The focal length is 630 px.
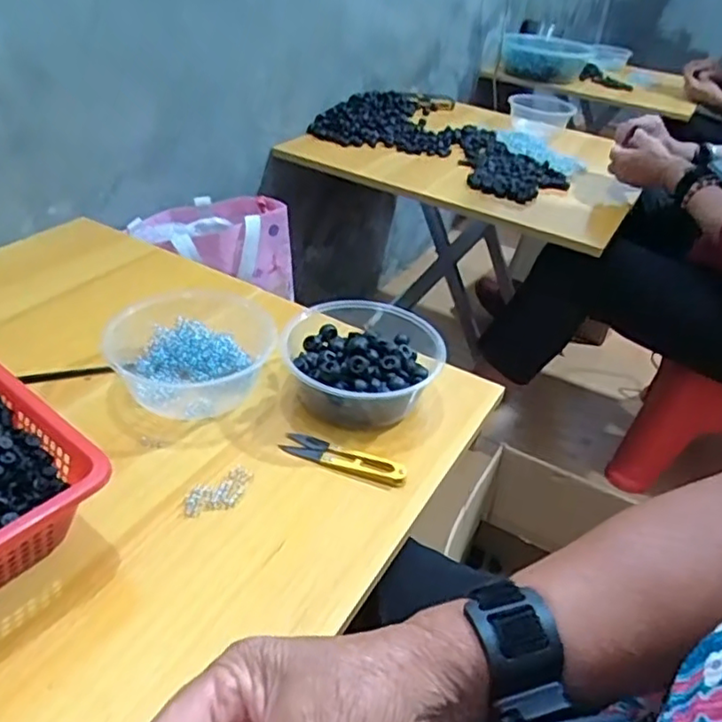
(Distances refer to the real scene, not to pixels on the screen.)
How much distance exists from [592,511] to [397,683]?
2.378ft

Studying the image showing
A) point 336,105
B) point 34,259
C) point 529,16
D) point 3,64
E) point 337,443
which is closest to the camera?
point 337,443

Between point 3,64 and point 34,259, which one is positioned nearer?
point 3,64

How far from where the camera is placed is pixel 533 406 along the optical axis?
4.624 feet

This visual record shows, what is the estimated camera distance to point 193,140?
958 millimetres

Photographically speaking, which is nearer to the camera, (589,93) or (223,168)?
(223,168)

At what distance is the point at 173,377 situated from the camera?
0.571 metres

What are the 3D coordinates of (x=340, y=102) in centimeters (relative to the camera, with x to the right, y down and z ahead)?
(-3.9, -48.3, 118.5)

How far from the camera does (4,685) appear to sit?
35.2 cm

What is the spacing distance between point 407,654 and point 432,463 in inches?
10.39

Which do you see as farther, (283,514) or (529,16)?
(529,16)

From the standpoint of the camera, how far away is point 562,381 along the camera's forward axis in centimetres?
150.0

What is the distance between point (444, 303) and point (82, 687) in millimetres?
1389

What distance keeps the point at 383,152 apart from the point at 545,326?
1.414 ft

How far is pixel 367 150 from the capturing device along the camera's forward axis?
1126 millimetres

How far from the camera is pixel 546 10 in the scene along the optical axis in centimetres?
164.2

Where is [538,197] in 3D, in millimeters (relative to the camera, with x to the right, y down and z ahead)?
(290, -267, 1033)

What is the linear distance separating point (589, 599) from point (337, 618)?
18.6 cm

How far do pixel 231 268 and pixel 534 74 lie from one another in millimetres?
1120

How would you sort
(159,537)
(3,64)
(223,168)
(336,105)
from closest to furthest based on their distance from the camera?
(159,537), (3,64), (223,168), (336,105)

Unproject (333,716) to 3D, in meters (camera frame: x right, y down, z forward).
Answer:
(-0.011, 0.134, 0.238)

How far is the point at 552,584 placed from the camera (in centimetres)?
29.7

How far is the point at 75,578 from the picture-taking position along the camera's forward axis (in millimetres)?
413
